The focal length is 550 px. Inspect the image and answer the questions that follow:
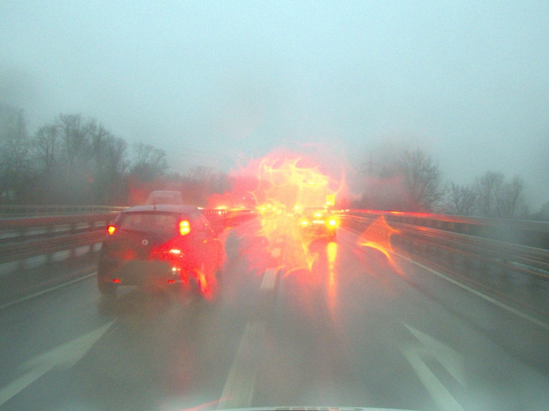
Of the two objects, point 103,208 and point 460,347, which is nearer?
point 460,347

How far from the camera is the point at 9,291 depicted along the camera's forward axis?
8826mm

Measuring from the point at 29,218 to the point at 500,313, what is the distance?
29.0 feet

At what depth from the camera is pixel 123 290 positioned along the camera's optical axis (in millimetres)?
7488

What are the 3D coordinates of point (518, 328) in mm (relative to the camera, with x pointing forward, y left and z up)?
(6925, -3091, -1489)

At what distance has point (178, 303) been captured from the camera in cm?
757

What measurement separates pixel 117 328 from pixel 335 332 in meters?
2.86

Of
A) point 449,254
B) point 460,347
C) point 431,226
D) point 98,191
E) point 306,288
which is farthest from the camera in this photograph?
point 431,226

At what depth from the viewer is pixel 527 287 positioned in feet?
33.0

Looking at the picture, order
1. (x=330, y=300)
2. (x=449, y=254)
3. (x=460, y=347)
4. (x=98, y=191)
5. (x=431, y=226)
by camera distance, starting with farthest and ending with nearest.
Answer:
1. (x=431, y=226)
2. (x=449, y=254)
3. (x=330, y=300)
4. (x=98, y=191)
5. (x=460, y=347)

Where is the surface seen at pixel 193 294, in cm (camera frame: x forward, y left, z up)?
(797, 115, -121)

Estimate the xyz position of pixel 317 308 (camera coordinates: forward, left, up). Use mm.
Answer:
(8093, -634, -1437)

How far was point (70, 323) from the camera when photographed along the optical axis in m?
7.27

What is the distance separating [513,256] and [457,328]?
12.3ft

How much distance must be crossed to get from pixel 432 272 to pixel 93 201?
322 inches

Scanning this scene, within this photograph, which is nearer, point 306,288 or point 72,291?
point 72,291

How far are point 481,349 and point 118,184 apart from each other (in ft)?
16.1

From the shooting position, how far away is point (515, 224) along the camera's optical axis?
11.0 metres

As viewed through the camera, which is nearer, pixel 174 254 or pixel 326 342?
pixel 326 342

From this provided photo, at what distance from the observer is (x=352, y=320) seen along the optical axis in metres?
7.32

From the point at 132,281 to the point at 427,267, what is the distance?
808 centimetres

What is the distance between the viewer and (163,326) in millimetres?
7461

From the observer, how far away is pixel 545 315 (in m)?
7.45
